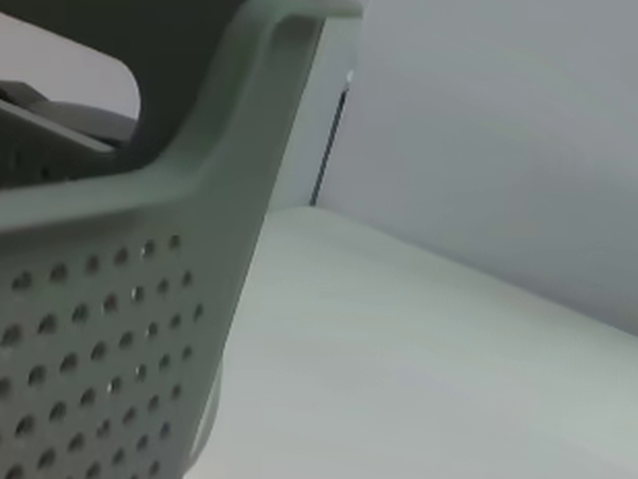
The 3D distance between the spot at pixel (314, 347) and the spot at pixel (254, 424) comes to 11.1 centimetres.
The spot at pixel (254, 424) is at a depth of 52.3 centimetres.
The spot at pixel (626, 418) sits 65.9 centimetres from the camera.
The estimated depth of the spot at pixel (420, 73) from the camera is 86.5 centimetres.
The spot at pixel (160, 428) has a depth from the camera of 29.0 centimetres.
